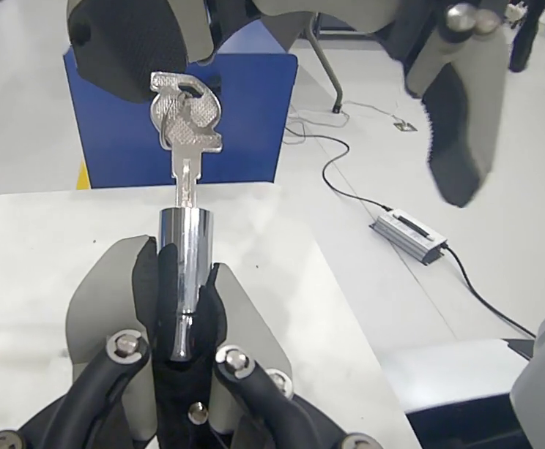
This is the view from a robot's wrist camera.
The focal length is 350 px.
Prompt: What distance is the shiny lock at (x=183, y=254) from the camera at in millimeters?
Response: 109 mm.

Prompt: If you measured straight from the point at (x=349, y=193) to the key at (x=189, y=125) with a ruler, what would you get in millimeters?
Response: 1849 mm.

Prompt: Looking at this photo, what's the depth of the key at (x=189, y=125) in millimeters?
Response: 129 mm.

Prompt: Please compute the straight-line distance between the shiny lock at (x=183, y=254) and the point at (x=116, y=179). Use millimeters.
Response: 673 mm.

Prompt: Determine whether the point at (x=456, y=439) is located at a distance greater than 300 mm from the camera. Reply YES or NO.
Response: YES.

